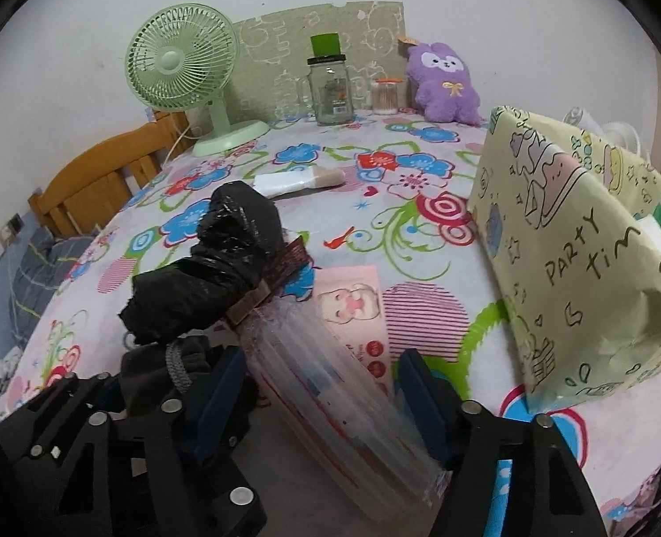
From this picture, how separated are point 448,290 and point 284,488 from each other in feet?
0.468

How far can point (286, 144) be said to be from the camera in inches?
16.35

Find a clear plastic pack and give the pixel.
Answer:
[338,377]

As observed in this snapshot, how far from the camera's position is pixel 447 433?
6.4 cm

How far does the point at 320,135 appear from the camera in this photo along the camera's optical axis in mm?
431

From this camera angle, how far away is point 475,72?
1.527ft

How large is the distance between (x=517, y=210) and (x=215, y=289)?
0.517 feet

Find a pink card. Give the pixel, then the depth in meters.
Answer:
(351,302), 0.150 meters

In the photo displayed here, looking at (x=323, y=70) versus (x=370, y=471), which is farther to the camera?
(x=323, y=70)

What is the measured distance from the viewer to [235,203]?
0.139 metres

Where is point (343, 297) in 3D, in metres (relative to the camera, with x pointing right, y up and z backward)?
(0.007, -0.017, -0.153)

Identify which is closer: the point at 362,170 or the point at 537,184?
the point at 537,184

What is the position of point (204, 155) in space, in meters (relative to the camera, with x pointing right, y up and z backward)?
(-0.251, 0.229, -0.472)

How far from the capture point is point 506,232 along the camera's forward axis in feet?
0.427

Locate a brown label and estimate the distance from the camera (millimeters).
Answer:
(276,280), 165 millimeters

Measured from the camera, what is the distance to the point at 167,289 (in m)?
0.111

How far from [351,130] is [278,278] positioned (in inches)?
14.67

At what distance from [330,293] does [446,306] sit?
2.72 inches

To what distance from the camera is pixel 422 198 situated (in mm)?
238

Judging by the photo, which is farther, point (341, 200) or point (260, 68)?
point (260, 68)
